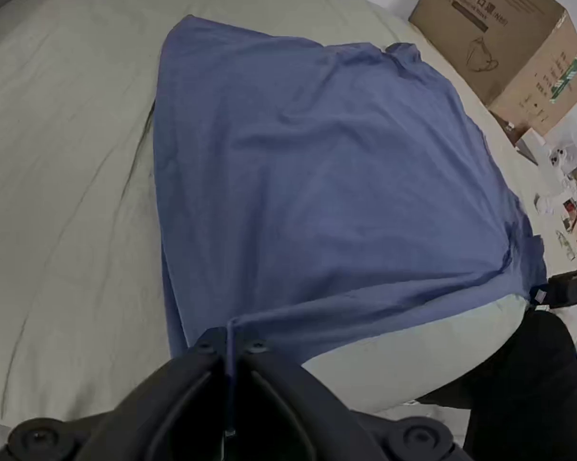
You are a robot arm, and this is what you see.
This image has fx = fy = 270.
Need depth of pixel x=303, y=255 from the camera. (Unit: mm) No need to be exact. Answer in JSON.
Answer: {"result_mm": 224}
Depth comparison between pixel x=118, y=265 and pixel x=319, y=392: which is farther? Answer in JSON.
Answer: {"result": "pixel x=118, y=265"}
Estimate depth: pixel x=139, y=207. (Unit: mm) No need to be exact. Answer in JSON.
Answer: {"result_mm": 193}
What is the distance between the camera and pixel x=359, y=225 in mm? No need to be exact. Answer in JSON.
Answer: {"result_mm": 263}
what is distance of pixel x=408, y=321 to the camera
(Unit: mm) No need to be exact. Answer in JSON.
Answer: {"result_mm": 229}
